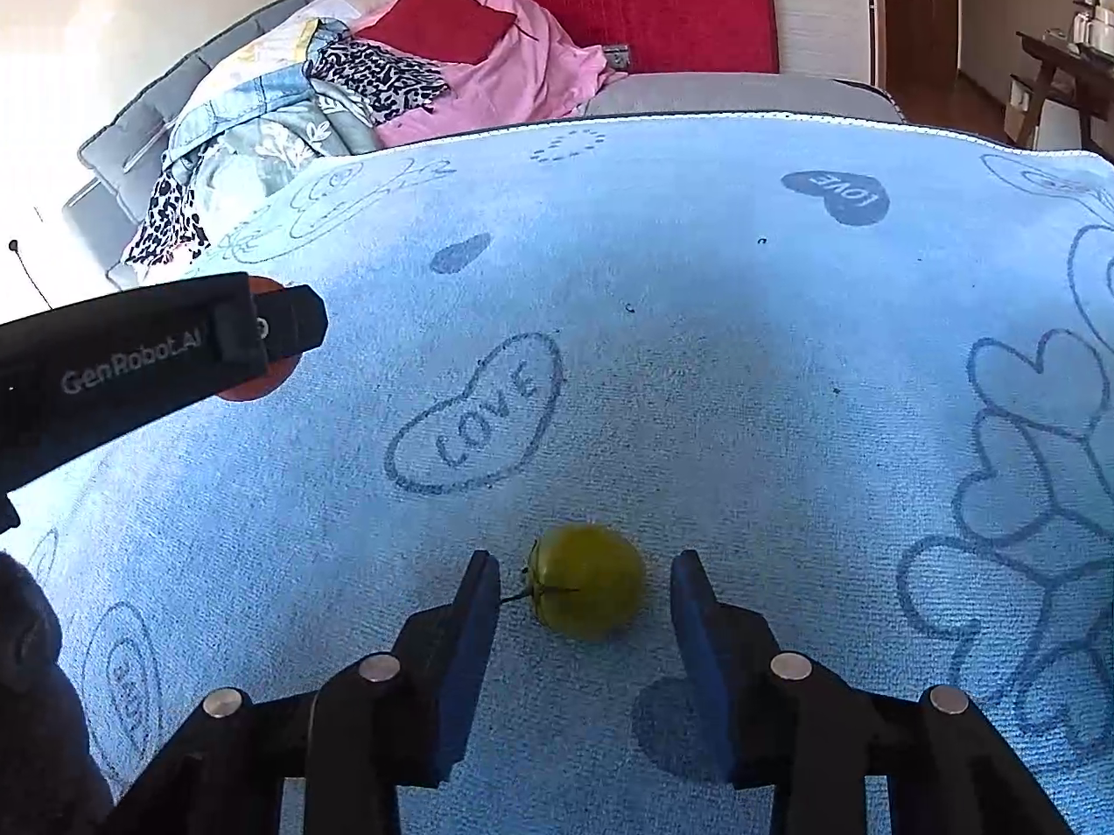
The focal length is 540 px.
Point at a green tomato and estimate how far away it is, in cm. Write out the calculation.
Position in the image: (587, 581)
Opposite edges: (524, 574), (645, 588)
Size in the image = sqrt((645 - 524)^2 + (588 - 574)^2) = 122 px
Real size ≈ 3.0 cm
Distance from the camera = focal length * real size / size in the image = 540 * 3.0 / 122 = 13.3 cm
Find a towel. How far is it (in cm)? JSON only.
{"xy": [718, 384], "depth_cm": 18.5}
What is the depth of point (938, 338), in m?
0.175
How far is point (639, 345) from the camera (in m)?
0.205
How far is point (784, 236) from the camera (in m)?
0.236
